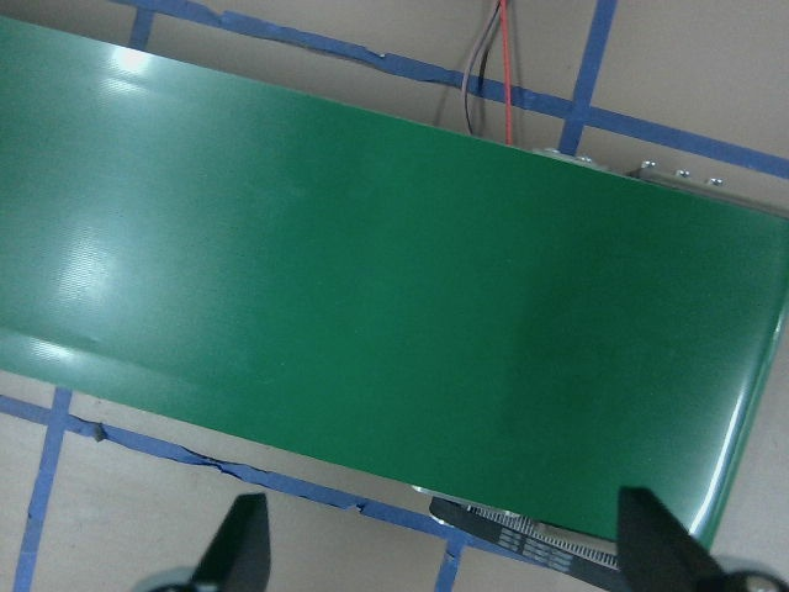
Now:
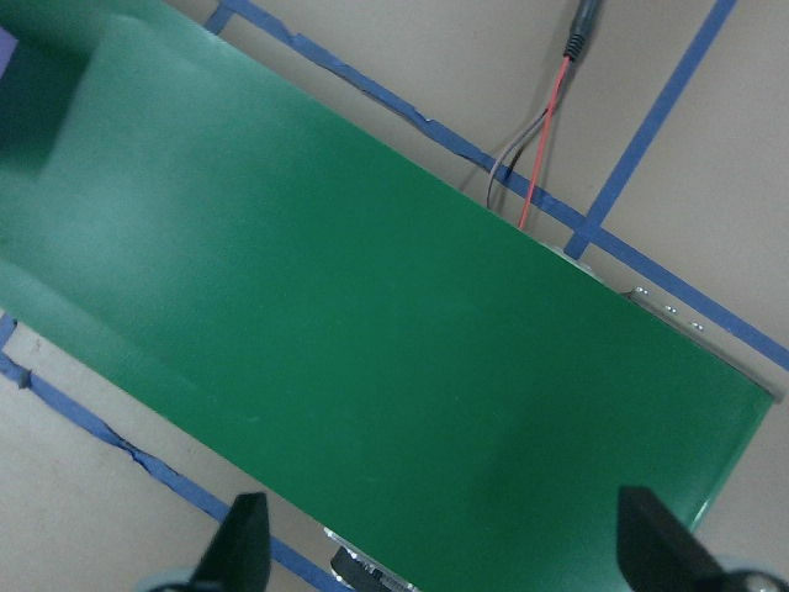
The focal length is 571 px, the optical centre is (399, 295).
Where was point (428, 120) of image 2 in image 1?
[382, 55]
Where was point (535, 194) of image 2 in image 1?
[514, 94]
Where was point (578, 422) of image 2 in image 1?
[623, 315]
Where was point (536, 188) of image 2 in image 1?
[513, 87]
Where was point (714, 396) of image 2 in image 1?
[752, 246]
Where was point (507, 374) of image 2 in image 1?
[539, 291]
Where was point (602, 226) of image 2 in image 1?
[592, 104]
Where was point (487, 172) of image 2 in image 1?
[458, 88]
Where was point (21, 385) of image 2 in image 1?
[98, 438]
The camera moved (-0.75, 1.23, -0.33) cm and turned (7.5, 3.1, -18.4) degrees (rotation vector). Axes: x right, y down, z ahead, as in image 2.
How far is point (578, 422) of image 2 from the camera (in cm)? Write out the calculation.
Same point in image 1: (623, 315)
Lens distortion: small
Without the rotation = (623, 315) rotated by (-7.5, -3.1, 18.4) degrees = (563, 454)
Parallax in y = 454 - 422 = 32 px
Pixels from centre = 454 - 295 = 159 px
Depth = (focal length · move down - pixels from centre · move ahead) / parallax = (571 · 1.23 - 159 · (-0.33)) / 32 = (702.33 - (-52.47)) / 32 = 754.8 / 32 = 23.6 cm
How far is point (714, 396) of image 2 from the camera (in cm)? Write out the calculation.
Same point in image 1: (752, 246)
Lens distortion: small
Without the rotation = (752, 246) rotated by (-7.5, -3.1, 18.4) degrees = (700, 427)
Parallax in y = 427 - 396 = 31 px
Pixels from centre = 427 - 295 = 132 px
Depth = (focal length · move down - pixels from centre · move ahead) / parallax = (571 · 1.23 - 132 · (-0.33)) / 31 = (702.33 - (-43.56)) / 31 = 745.89 / 31 = 24.1 cm
